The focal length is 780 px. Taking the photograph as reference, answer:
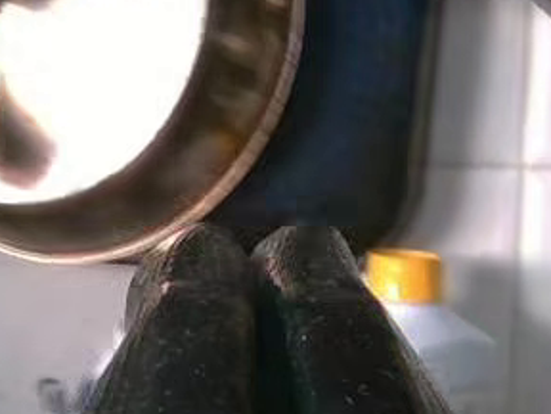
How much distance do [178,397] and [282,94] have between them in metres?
0.360

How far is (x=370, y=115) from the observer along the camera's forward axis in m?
0.436

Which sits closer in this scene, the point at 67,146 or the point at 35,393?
the point at 67,146

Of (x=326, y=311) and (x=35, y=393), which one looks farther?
(x=35, y=393)

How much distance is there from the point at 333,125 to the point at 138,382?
14.85 inches

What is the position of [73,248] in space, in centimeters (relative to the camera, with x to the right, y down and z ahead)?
(-11.8, 2.4, 43.7)

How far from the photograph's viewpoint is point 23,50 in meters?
0.395

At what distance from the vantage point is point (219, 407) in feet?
0.199

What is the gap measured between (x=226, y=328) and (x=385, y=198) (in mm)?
383

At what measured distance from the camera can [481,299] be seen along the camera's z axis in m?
0.503

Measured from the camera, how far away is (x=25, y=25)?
0.393m

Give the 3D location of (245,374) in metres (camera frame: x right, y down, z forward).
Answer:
(-0.003, 0.014, 0.066)

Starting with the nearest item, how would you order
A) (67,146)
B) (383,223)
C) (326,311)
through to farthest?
(326,311), (67,146), (383,223)

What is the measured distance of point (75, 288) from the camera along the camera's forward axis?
482 millimetres

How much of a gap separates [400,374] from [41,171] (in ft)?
1.199

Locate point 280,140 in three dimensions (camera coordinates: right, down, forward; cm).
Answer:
(0.2, -3.6, 42.9)

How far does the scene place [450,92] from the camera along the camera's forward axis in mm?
495

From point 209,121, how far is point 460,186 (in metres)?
0.181

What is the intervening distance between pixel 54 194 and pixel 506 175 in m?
0.279

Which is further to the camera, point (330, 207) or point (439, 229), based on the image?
point (439, 229)

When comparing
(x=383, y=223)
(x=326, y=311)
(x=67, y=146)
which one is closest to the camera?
(x=326, y=311)

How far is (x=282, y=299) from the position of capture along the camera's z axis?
7.7cm

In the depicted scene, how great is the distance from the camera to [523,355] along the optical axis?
50.6 centimetres
